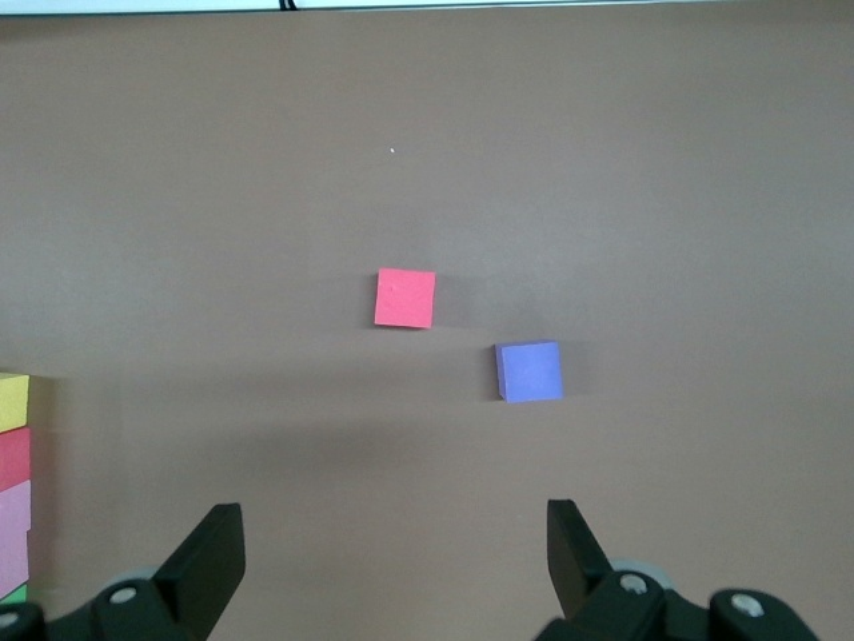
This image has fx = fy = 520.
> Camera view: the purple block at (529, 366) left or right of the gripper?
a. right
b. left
a.
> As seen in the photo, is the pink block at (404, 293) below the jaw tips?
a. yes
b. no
b.
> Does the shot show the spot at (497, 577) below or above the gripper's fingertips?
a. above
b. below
b.
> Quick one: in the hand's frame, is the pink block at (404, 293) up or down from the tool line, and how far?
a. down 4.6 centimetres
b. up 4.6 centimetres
b.
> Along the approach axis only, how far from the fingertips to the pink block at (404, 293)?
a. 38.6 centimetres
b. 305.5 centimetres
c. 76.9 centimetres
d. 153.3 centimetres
a.
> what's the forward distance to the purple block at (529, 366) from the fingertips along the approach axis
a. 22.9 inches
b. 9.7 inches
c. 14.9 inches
c.
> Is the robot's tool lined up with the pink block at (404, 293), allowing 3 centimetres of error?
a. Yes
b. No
b.
